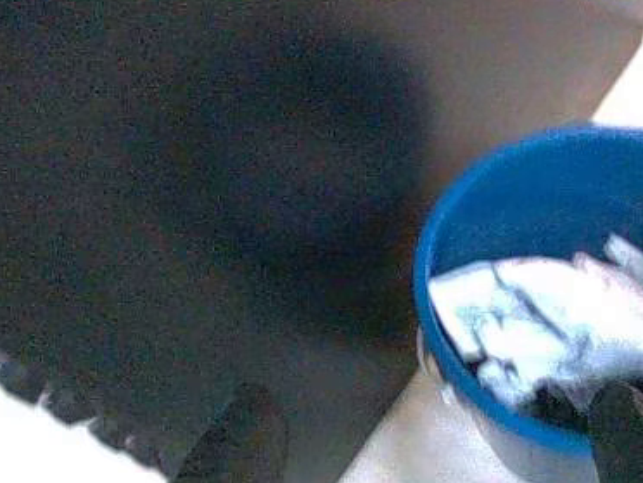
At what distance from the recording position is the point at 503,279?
532mm

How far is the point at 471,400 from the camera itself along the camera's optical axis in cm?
46.6

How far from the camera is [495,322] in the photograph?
20.78 inches

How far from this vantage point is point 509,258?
24.07 inches

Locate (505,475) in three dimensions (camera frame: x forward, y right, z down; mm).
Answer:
(627, 170, 216)

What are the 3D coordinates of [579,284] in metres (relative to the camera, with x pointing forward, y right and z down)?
(0.524, 0.198, 0.033)

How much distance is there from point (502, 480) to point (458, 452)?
48 mm

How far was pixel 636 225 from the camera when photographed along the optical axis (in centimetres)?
58.5

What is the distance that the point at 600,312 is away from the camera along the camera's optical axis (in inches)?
20.05

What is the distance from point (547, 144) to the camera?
543mm

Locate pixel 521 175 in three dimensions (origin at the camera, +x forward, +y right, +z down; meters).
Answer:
(0.565, 0.161, -0.053)

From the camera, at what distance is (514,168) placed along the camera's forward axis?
0.556 meters

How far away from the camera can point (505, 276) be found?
0.532 m
